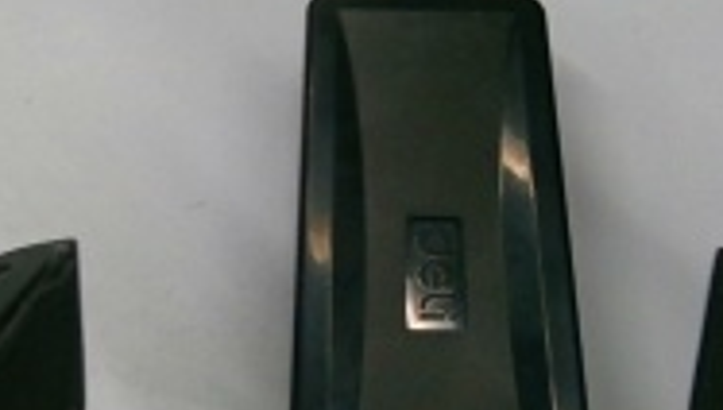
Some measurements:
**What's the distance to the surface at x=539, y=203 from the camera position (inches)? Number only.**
6.1

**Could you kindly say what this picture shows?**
The picture shows a dark, glossy-sided object with a small logo plate on a light surface, between two dark gripper fingers at the edges.

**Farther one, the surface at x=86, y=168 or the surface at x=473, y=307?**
surface at x=86, y=168

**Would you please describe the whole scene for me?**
A dark, elongated object with glossy sides and a small rectangular logo plate lies on a plain, pale surface. It extends past the bottom of the picture, and dark gripper fingers are partly visible at the lower left and right edges.

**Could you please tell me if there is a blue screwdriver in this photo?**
No, there is no blue screwdriver in view.

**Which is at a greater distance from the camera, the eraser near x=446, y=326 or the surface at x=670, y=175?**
surface at x=670, y=175

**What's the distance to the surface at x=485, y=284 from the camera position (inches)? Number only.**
5.8

